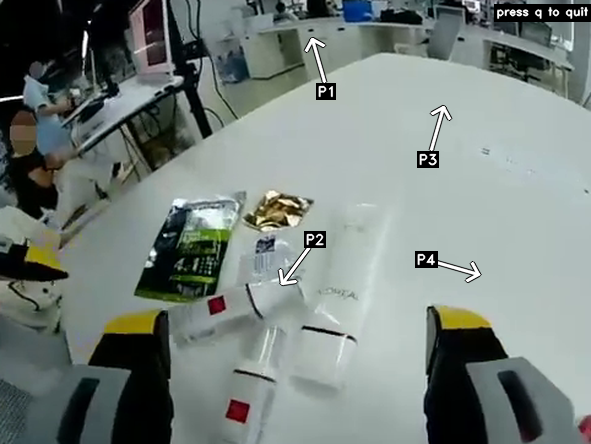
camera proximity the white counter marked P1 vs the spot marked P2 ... the spot marked P2
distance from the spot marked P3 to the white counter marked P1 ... 251.4 centimetres
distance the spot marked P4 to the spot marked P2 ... 18.2 centimetres
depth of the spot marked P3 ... 42.4 centimetres
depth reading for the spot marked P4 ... 19.6 centimetres
